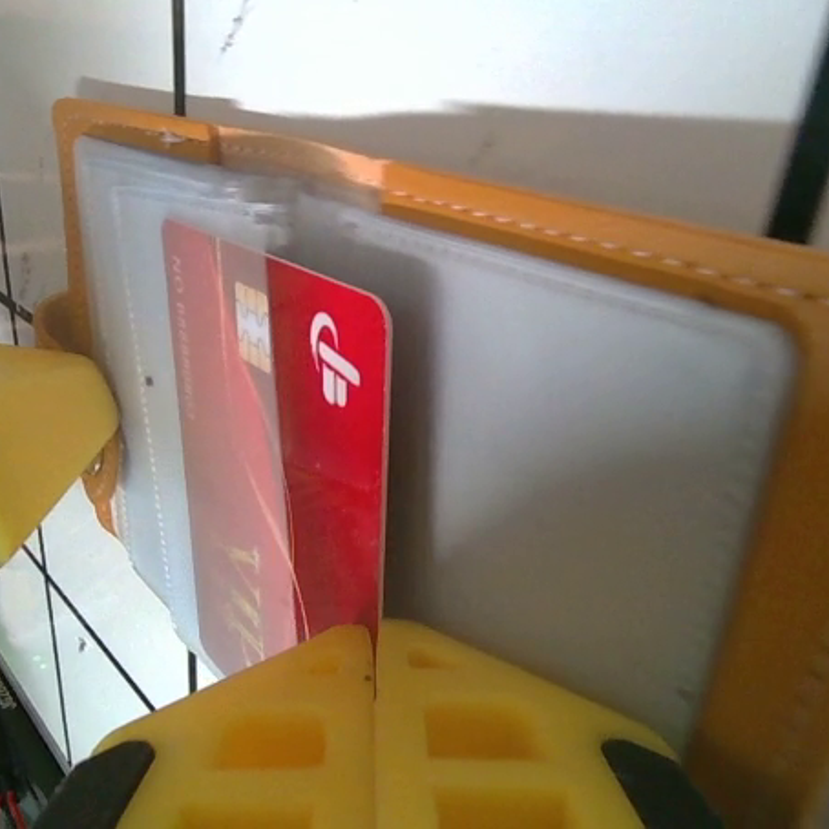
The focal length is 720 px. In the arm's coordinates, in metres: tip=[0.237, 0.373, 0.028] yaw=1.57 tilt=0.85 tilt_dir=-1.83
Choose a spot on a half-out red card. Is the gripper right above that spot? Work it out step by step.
Half-out red card: pixel (305, 481)
Going straight down, the gripper lands at: (428, 633)
Error right in the image ≈ -0.012 m
Error up in the image ≈ 0.022 m
Image right, in the arm's axes = (cos(yaw), sin(yaw)) = (cos(1.57), sin(1.57)) = (0.001, 1.000)
Image up, in the arm's axes = (-sin(yaw), cos(yaw)) = (-1.000, 0.001)
Move = error right · image right + error up · image up = -0.012 · (0.001, 1.000) + 0.022 · (-1.000, 0.001) = (-0.022, -0.012) m
Target = tip + move = (0.237, 0.373) + (-0.022, -0.012) = (0.215, 0.361) m
Length of the move = √((-0.022)² + (-0.012)²) = 0.025 m
Lined up (within 0.02 m)? 0.025 ≥ 0.02, so no
